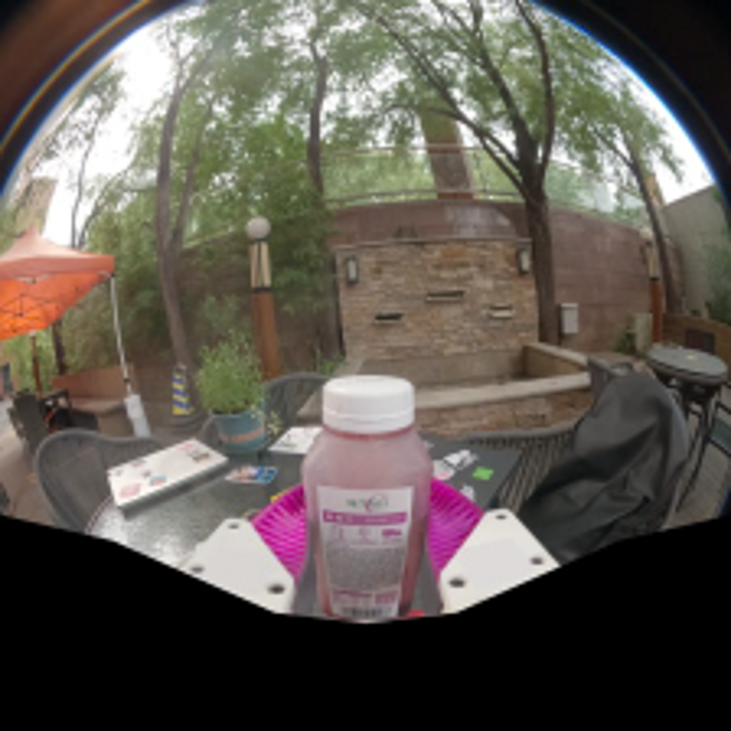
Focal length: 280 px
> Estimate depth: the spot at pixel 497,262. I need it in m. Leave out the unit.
3.199
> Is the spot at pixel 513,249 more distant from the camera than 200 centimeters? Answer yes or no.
Yes
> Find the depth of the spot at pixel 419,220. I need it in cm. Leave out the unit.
324.7
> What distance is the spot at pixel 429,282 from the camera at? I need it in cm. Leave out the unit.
331.5
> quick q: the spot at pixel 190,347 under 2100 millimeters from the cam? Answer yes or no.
No
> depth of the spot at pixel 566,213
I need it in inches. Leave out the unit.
115.4
